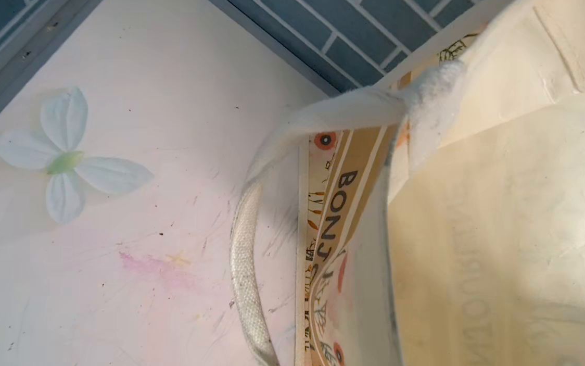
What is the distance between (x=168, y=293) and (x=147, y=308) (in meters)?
0.02

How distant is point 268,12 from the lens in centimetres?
41.6

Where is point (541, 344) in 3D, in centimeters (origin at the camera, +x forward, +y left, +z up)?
(25.9, -19.7, -11.9)

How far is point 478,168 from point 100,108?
13.54 inches

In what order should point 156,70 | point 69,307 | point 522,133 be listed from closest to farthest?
point 522,133, point 69,307, point 156,70

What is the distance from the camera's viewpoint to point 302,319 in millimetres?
360

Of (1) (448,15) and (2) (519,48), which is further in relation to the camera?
(1) (448,15)

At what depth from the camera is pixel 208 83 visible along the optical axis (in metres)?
0.39

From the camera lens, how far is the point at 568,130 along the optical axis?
0.24m

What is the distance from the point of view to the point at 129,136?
355 mm

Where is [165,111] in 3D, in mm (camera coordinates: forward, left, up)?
(372, 123, 64)

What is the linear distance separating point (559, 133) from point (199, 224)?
0.31 meters

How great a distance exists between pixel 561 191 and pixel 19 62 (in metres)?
0.46

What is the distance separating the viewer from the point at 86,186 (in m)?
0.33

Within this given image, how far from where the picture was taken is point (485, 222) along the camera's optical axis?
0.30m

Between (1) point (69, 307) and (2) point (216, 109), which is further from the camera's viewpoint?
(2) point (216, 109)

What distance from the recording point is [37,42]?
358 mm

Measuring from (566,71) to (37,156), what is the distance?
390 millimetres

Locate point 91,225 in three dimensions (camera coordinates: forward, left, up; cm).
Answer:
(32.7, 17.2, -3.5)

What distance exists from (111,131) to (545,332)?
1.330 feet

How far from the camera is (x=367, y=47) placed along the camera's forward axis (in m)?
0.39

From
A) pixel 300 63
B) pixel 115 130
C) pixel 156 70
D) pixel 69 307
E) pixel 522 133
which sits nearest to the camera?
pixel 522 133

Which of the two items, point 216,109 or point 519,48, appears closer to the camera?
point 519,48
